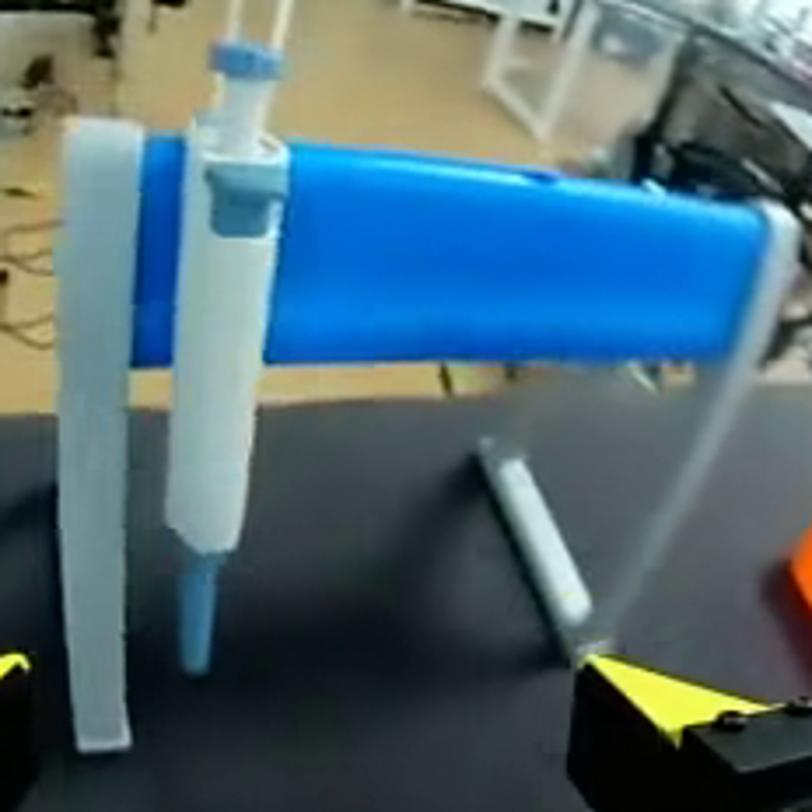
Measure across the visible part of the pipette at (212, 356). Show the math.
Actual span: about 2.4 cm
Edges: (172, 354), (259, 360)
Span in the image = sqrt((259 - 172)^2 + (360 - 354)^2) = 87 px
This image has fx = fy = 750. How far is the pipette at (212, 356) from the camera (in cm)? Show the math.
Depth = focal length * actual span / span in the image = 750 * 2.4 / 87 = 20.7 cm
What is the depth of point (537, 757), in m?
0.367
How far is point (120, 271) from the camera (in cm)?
19.6
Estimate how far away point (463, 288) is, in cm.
24.3
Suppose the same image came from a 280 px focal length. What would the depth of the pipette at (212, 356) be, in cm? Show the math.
Depth = focal length * actual span / span in the image = 280 * 2.4 / 87 = 7.7 cm
